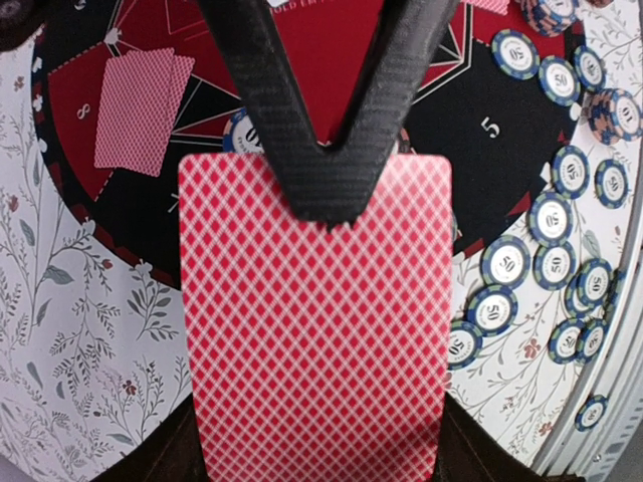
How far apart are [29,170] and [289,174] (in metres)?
0.30

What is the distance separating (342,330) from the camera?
73mm

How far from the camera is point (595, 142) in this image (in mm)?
198

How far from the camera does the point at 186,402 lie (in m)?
0.08

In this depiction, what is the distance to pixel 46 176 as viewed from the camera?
22.4cm

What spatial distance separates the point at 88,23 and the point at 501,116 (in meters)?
0.33

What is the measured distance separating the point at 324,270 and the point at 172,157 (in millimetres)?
185

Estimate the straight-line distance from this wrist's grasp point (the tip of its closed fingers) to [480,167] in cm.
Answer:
18.1

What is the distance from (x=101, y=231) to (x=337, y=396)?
229mm

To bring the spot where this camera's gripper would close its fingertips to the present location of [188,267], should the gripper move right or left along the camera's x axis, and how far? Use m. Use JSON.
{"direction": "left", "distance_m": 0.029}

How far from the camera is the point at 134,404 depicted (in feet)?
0.79

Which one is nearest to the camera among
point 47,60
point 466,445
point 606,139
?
point 466,445

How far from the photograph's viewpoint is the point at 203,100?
21.0 cm

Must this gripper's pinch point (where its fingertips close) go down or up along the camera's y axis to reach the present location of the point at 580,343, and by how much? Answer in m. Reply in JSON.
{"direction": "down", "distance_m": 0.034}

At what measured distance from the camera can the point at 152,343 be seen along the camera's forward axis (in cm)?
23.3

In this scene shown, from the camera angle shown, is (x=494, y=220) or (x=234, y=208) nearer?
(x=234, y=208)

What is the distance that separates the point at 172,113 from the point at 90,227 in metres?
0.11

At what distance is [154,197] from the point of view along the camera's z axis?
21.9cm

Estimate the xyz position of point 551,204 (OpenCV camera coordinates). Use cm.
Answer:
(16.3, -2.2, 20.2)

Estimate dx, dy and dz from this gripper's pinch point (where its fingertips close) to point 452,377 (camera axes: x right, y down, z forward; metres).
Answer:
(0.097, 0.051, 0.129)

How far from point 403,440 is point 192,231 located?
0.07 m

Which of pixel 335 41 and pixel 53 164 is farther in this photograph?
pixel 53 164

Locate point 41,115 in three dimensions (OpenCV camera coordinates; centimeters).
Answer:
(-24.0, -10.4, 21.8)

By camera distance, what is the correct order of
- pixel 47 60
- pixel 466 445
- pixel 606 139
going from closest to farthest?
pixel 466 445
pixel 606 139
pixel 47 60

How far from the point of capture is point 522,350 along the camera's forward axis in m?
0.22

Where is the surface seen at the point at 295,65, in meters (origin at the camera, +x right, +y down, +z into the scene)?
(-0.015, -0.111, 0.204)

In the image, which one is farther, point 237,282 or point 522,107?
point 522,107
